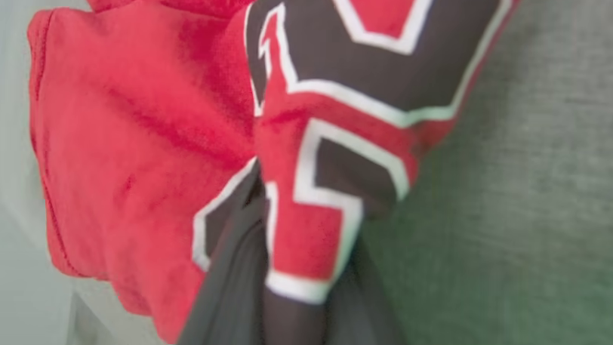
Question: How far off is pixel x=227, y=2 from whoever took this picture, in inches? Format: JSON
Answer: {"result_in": 5.3}

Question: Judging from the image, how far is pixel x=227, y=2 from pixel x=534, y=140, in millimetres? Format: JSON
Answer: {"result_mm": 112}

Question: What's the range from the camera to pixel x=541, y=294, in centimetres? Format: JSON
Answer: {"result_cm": 9.1}

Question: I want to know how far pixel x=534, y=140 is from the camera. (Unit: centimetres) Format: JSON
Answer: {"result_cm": 8.9}

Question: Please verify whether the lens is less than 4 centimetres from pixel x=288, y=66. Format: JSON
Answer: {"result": false}

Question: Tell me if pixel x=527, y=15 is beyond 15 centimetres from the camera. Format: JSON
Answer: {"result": false}

